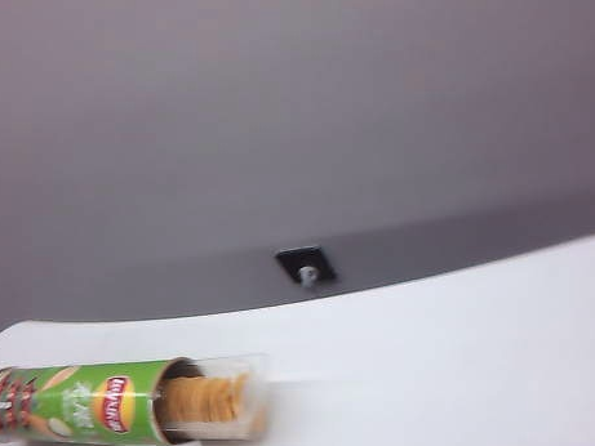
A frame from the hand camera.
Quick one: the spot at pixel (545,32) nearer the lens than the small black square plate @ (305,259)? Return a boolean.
True
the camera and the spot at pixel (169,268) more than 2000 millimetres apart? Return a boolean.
False
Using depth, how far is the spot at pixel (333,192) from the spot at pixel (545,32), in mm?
355 millimetres
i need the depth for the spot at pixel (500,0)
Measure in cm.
62.1 centimetres
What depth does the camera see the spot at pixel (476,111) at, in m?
0.724 metres
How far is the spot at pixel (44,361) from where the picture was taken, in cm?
63.4 centimetres
